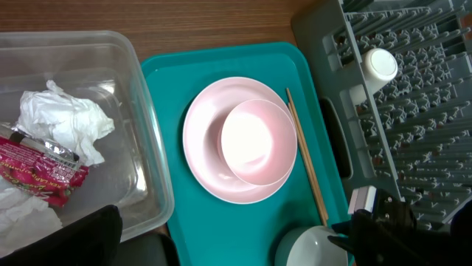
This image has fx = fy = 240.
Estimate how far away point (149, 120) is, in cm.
22.7
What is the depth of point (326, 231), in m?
0.384
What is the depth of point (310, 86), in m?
0.430
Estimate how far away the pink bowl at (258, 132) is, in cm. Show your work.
Physical size ≈ 12.2 cm
Edges: (259, 100), (259, 185)
Size in pixels = 185 - 100 = 85 px
Distance = focal length × physical size / size in pixels = 240 × 12.2 / 85 = 34.4 cm
